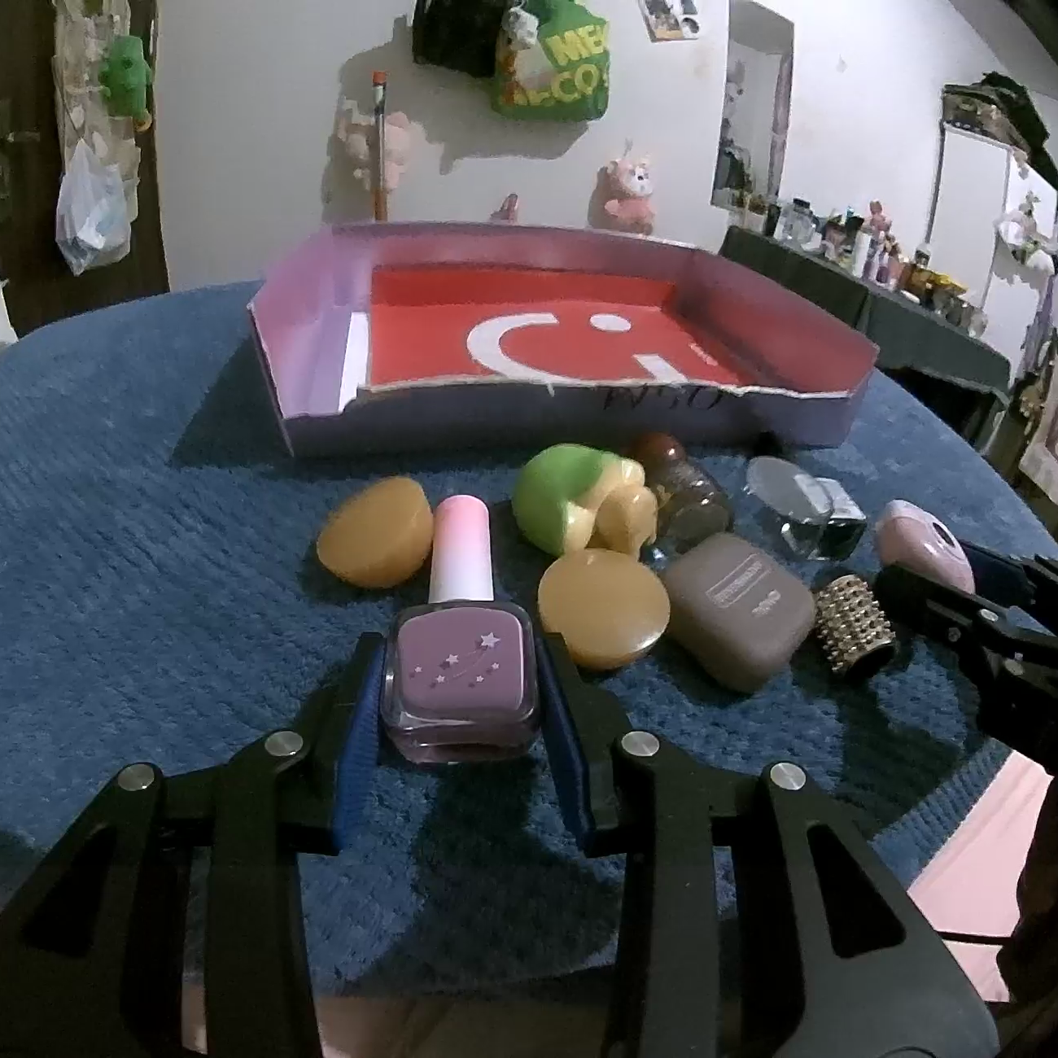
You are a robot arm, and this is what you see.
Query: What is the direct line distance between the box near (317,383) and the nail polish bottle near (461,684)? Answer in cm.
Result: 20.2 cm
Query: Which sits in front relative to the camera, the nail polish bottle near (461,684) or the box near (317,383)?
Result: the nail polish bottle
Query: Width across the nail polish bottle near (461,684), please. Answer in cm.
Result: 3.3 cm
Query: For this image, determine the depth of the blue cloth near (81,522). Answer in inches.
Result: 6.6 in
